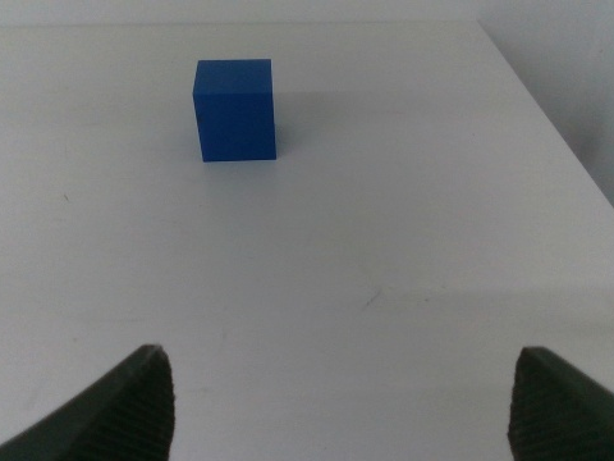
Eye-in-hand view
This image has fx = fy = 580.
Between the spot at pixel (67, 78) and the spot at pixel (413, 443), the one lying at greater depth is the spot at pixel (67, 78).
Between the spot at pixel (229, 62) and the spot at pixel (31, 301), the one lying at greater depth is the spot at pixel (229, 62).
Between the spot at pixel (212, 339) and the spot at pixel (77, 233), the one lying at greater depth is the spot at pixel (77, 233).
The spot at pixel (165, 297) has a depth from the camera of 29 cm.
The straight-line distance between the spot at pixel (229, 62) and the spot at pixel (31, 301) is 21 cm.
